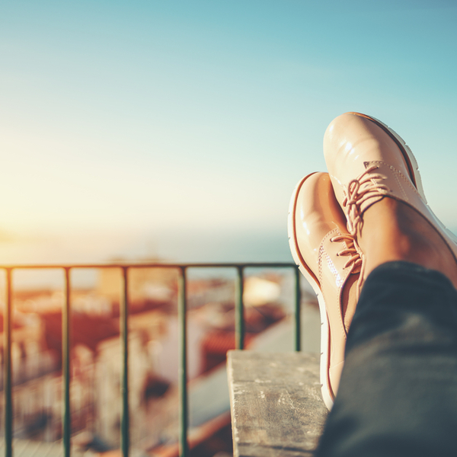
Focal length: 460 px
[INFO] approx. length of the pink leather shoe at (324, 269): 246 millimetres
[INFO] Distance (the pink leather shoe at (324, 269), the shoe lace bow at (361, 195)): 84 millimetres
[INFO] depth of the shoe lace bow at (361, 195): 458 millimetres
